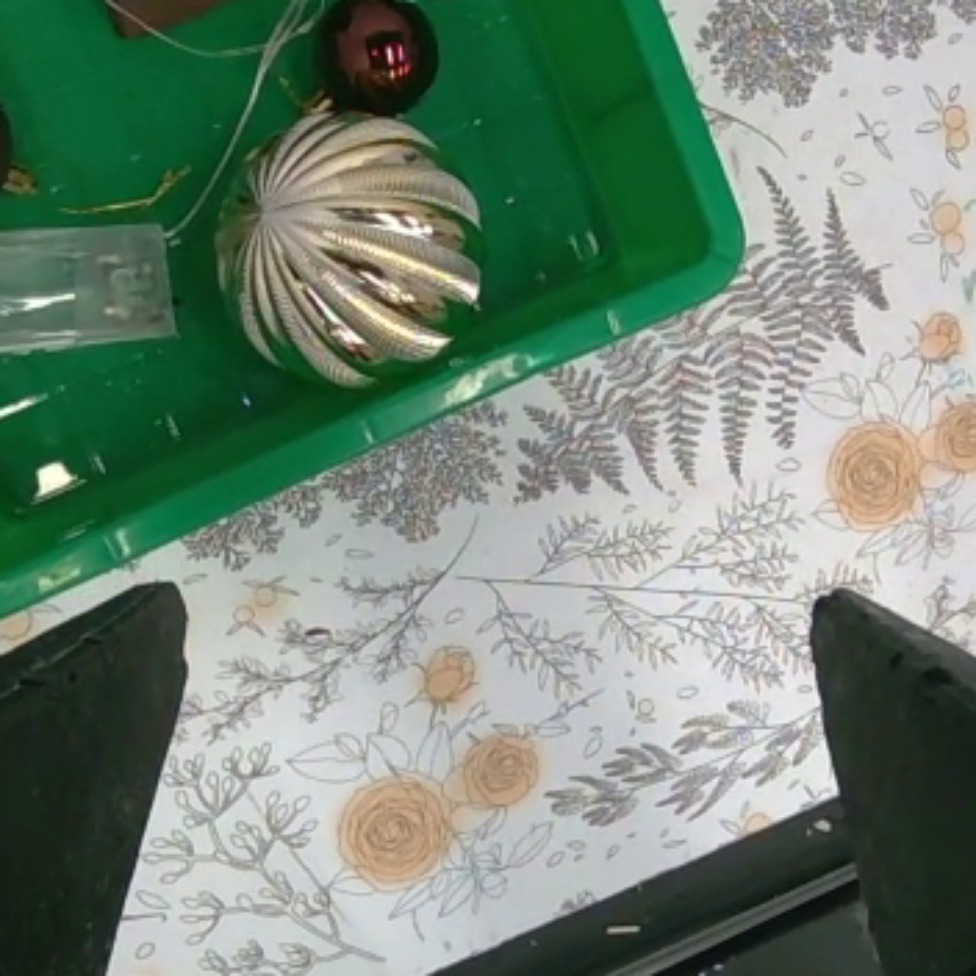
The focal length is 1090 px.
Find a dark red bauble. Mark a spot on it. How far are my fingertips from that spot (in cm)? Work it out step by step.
Where the fingertips would meet: at (491, 608), depth ≈ 14.9 cm
Dark red bauble: at (381, 48), depth ≈ 31.3 cm
Ahead = object depth - fingertip depth = 31.3 - 14.9 = 16.4 cm
Right of the fingertips ≈ -3.4 cm
Down from the fingertips ≈ -14.1 cm
Distance = √(ahead² + right² + down²) = √(16.4² + (-3.4)² + (-14.1)²) = 21.9 cm
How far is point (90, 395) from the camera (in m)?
0.33
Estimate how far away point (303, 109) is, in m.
0.33
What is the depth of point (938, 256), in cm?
40.1
